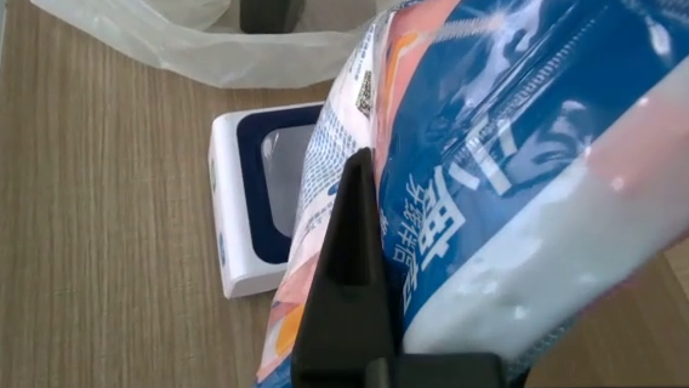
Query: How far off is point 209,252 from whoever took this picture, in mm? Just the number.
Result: 236
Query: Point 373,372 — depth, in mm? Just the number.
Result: 63
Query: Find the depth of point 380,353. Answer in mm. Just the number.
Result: 67
